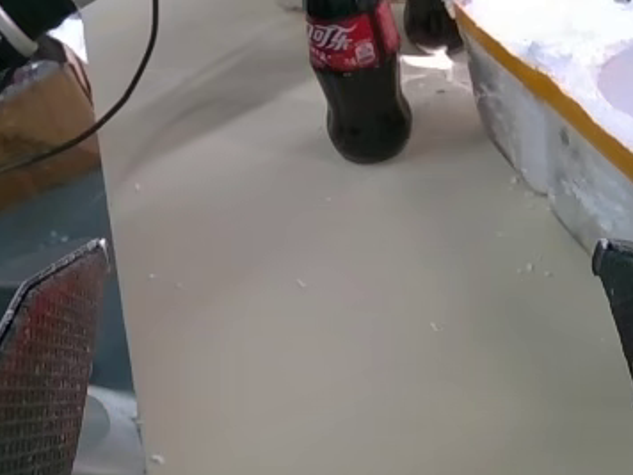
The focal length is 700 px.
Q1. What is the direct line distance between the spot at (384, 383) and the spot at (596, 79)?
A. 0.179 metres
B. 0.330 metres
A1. A.

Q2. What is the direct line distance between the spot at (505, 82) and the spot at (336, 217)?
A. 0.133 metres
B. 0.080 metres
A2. A.

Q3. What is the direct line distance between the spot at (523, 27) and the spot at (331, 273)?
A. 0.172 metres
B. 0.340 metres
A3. A.

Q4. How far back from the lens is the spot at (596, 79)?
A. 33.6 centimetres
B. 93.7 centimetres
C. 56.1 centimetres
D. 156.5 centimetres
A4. A.

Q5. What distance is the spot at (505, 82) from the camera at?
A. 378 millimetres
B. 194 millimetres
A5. A.

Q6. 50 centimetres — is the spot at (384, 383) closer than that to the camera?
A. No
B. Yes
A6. B.

